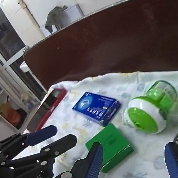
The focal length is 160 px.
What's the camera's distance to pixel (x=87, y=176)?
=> About 7.7 cm.
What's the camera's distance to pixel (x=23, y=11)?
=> About 106.1 cm.
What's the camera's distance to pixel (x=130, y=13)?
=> About 23.0 cm.
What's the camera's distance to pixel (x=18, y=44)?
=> About 164.6 cm.
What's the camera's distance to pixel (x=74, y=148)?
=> About 28.9 cm.
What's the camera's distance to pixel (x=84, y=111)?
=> About 33.0 cm.
